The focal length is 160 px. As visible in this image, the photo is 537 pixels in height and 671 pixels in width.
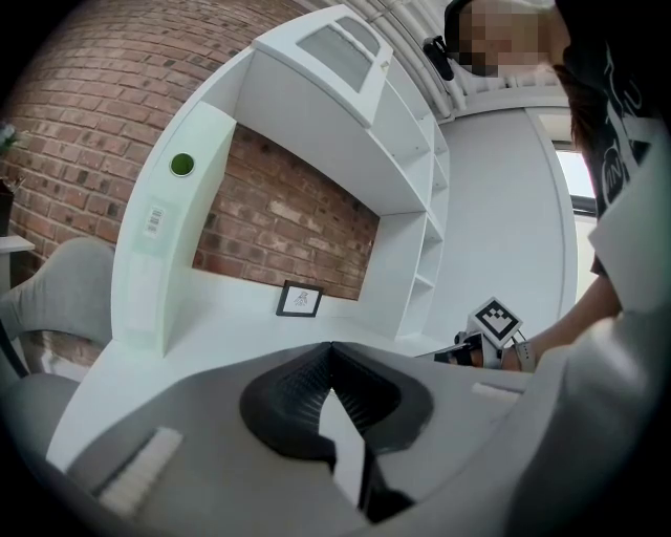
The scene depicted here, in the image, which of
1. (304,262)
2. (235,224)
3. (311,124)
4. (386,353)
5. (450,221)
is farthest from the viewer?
(450,221)

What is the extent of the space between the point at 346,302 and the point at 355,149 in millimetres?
564

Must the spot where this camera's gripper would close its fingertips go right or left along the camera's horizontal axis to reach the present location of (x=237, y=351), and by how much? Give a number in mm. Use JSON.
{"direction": "left", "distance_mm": 168}

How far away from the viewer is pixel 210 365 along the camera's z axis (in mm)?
164

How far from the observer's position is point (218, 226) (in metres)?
0.405

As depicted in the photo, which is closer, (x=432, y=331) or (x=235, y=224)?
(x=235, y=224)

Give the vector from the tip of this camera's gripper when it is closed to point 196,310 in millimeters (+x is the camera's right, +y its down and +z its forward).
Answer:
(-314, 48, 173)

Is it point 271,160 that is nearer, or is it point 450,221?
point 271,160

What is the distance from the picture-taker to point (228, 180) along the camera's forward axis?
1.295 ft

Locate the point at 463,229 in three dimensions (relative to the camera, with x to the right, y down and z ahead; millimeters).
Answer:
(705, -199, 695)

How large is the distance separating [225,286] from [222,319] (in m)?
0.104

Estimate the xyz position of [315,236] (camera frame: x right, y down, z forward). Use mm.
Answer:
(-71, -119, 620)

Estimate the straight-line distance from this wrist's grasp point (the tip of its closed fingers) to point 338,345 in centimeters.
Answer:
1.2

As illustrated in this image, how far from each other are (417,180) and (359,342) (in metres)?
0.691

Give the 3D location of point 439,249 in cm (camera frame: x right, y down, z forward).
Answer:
(55.8, -8.9, 72.9)

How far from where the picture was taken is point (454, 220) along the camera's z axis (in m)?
0.730

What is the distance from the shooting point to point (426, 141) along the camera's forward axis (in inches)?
20.67

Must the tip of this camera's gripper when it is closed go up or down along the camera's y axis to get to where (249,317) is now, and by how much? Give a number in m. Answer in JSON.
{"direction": "down", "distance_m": 0.079}

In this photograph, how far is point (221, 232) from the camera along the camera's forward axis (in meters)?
0.413

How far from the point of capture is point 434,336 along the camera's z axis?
67.6 centimetres

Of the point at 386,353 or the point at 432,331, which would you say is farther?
the point at 432,331

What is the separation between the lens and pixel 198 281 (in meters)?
0.329

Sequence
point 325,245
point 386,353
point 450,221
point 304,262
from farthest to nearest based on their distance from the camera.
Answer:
1. point 450,221
2. point 325,245
3. point 304,262
4. point 386,353

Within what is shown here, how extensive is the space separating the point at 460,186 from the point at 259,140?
107.7 cm

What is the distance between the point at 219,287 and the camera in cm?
36.5

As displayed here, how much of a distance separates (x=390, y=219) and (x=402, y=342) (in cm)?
52.4

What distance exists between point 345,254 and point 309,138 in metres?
0.489
